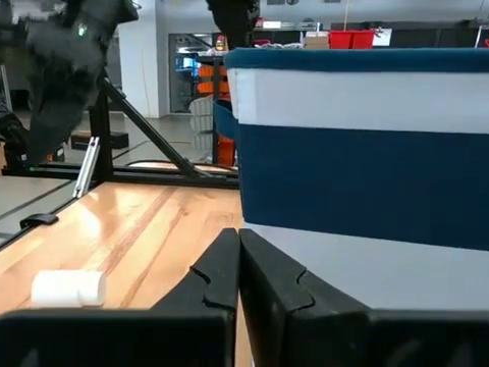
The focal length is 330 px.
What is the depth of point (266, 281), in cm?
7.0
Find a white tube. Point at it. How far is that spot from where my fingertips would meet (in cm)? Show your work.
Where the fingertips would meet: at (236, 244), depth ≈ 10.9 cm
White tube: at (64, 289), depth ≈ 36.2 cm
Forward = object depth - fingertip depth = 36.2 - 10.9 = 25.3 cm
Right of the fingertips ≈ -16.3 cm
Down from the fingertips ≈ 9.3 cm
Distance = sqrt(forward^2 + right^2 + down^2) = sqrt(25.3^2 + (-16.3)^2 + 9.3^2) = 31.5 cm
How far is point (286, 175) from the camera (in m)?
0.19
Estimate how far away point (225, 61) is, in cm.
19.3
